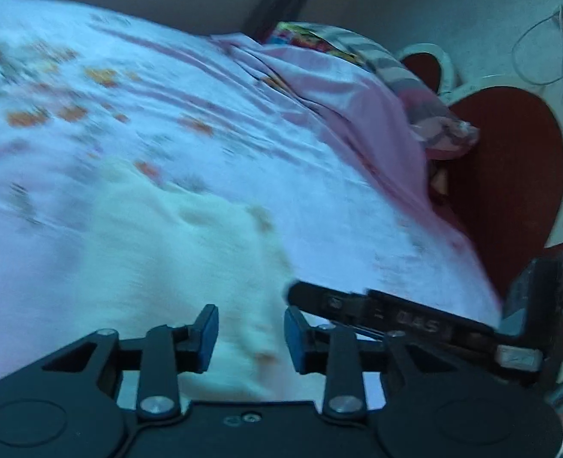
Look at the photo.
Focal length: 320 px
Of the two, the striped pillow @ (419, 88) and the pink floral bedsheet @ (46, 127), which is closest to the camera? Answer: It looks like the pink floral bedsheet is nearer.
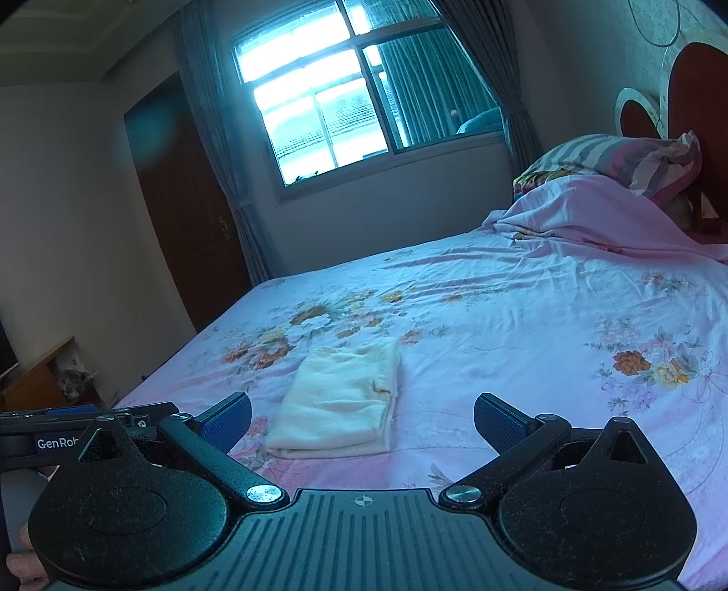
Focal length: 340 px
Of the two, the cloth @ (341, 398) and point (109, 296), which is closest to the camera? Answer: It looks like the cloth @ (341, 398) is nearer.
